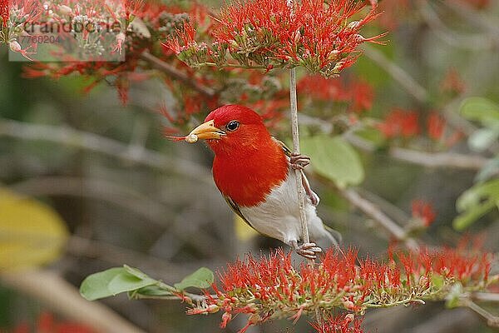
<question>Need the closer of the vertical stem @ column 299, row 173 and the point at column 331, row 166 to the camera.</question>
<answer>The vertical stem @ column 299, row 173.</answer>
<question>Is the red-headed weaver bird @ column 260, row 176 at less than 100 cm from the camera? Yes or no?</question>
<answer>Yes.</answer>
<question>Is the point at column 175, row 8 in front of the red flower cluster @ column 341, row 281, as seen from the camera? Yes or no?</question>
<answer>No.</answer>
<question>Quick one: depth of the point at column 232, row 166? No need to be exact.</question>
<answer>63 cm.</answer>
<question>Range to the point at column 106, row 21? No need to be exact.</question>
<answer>63 cm.</answer>
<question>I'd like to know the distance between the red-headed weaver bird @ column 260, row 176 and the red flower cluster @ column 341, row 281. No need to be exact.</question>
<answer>10 cm.</answer>
